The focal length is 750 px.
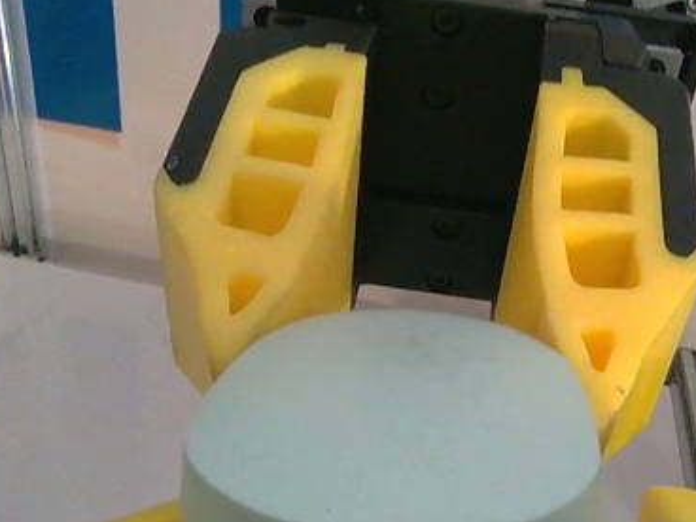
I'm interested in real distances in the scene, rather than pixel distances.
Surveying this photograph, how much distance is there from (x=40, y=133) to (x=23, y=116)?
0.03 m

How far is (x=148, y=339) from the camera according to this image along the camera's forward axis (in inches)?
27.43

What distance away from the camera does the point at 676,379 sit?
2.241 ft

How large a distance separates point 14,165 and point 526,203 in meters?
0.83

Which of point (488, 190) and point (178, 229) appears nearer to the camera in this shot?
point (178, 229)

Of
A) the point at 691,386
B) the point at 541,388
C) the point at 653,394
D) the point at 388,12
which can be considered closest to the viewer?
the point at 541,388

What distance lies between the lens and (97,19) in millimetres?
762

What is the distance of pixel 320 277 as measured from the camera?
10.7cm

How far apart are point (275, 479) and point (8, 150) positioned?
85.8cm

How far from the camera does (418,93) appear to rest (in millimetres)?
148

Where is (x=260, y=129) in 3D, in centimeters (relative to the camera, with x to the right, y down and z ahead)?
(-1.3, -2.0, 11.6)

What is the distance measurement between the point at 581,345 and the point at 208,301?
0.05m

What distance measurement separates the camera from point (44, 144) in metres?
0.84

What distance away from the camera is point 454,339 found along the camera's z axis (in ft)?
0.29

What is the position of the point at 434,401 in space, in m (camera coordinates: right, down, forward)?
(0.009, 0.014, 0.074)

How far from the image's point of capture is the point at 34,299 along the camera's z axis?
74.6 centimetres

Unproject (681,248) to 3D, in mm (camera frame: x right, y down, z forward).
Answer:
(47, -2, 101)

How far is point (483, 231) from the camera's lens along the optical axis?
0.526 ft

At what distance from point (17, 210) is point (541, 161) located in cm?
84.9

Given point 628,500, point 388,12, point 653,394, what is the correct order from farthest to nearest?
point 628,500 → point 388,12 → point 653,394

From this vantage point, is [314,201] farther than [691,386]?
No

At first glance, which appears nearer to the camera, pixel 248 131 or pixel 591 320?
pixel 591 320

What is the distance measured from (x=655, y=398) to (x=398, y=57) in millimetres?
80
